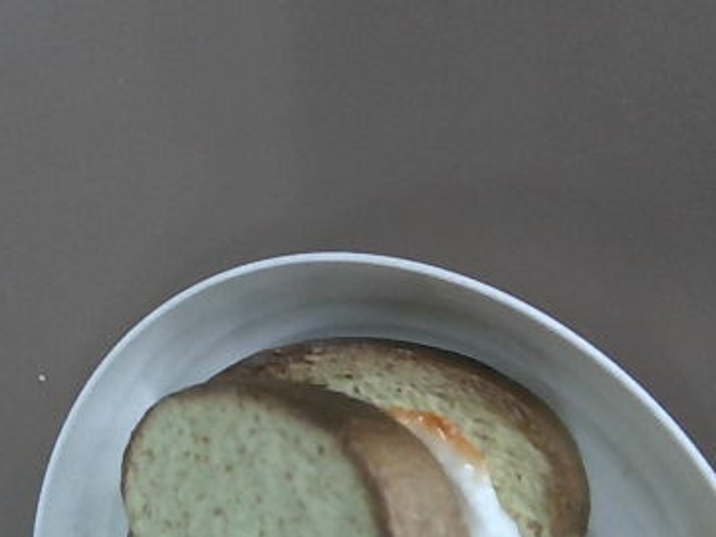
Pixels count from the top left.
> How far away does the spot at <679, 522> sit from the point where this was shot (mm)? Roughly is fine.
About 191 millimeters
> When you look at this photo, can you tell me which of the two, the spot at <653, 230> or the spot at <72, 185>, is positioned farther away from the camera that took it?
The spot at <72, 185>
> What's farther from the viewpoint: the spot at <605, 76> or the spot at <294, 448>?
The spot at <605, 76>
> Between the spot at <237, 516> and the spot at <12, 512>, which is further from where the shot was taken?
The spot at <12, 512>
